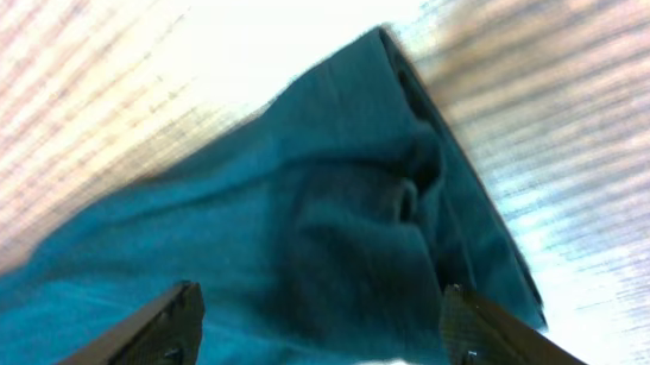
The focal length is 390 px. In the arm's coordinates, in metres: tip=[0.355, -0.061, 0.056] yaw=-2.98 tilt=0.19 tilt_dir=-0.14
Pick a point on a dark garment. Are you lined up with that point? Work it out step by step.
Dark garment: pixel (322, 216)
Going straight down, the gripper lands at: (347, 202)
Gap right in the image ≈ -0.009 m
Gap up in the image ≈ -0.008 m
Image right, in the arm's axes = (cos(yaw), sin(yaw)) = (cos(-2.98), sin(-2.98)) = (-0.987, -0.161)
Image up, in the arm's axes = (-sin(yaw), cos(yaw)) = (0.161, -0.987)
Move = gap right × image right + gap up × image up = -0.009 × (-0.987, -0.161) + (-0.008) × (0.161, -0.987) = (0.008, 0.009) m
Goal = tip + move = (0.355, -0.061) + (0.008, 0.009) = (0.363, -0.052) m
Length of the move = √(0.008² + 0.009²) = 0.012 m
Lined up (within 0.02 m)? 0.012 < 0.02, so yes
